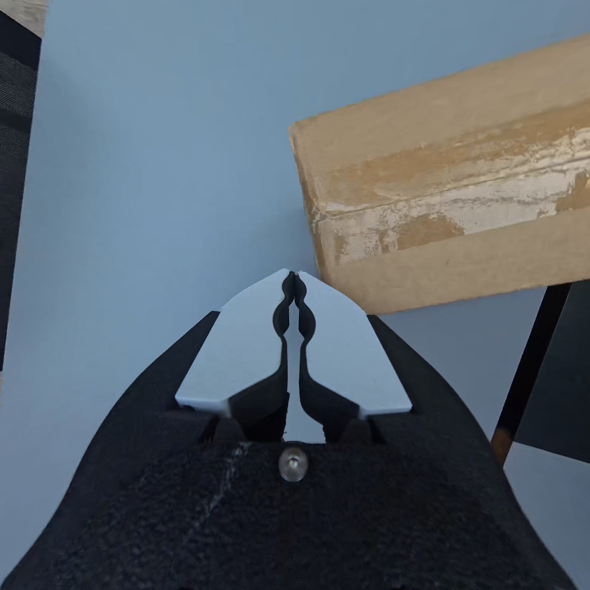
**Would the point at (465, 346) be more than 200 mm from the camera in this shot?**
Yes.

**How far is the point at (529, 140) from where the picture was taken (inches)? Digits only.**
4.3

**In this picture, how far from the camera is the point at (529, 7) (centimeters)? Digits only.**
22.4

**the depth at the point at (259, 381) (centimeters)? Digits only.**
6.9

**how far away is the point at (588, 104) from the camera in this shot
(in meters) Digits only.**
0.106

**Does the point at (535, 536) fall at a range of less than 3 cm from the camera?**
No.

